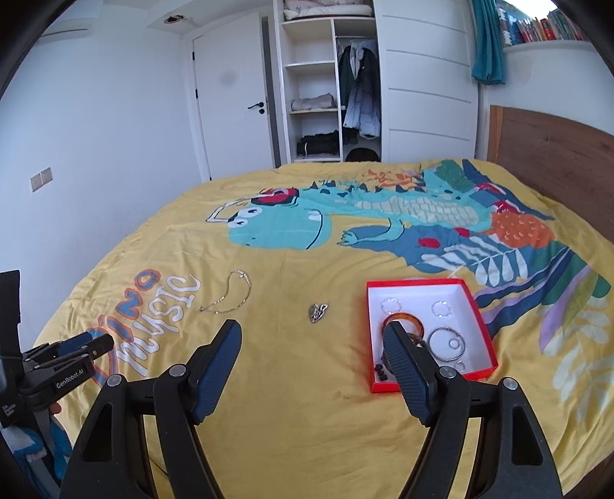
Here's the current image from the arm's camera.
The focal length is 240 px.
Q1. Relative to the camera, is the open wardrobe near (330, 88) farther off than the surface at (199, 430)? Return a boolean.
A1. true

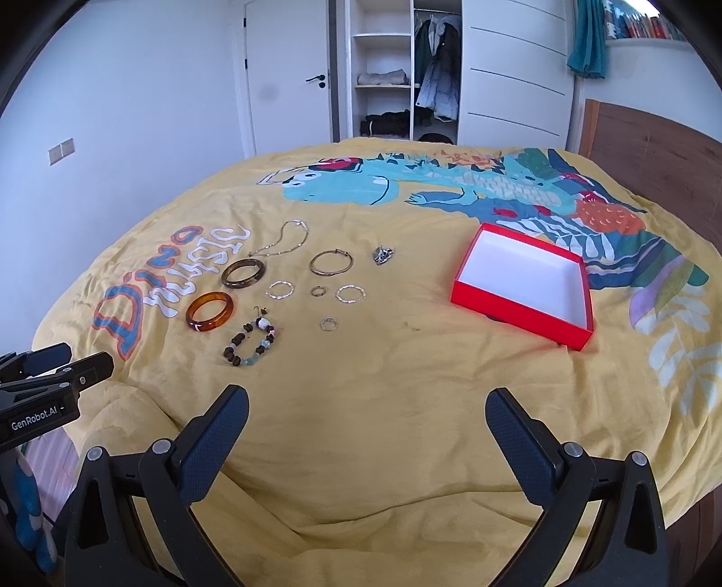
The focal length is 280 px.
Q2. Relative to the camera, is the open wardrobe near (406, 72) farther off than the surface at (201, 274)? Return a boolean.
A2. true

